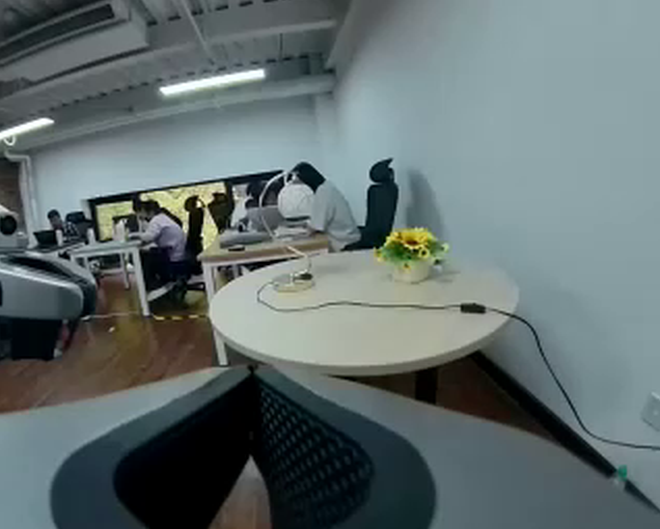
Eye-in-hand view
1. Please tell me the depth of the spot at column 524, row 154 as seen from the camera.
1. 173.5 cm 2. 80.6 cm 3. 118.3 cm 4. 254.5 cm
3. 118.3 cm
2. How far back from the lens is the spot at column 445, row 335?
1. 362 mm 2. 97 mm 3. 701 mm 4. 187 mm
3. 701 mm
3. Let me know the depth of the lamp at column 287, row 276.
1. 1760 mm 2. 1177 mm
2. 1177 mm
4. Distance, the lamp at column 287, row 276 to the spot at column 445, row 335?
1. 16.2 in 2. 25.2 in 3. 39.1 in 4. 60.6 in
2. 25.2 in
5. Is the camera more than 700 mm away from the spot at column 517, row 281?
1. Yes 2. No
1. Yes
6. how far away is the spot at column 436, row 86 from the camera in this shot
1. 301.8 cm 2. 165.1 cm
2. 165.1 cm
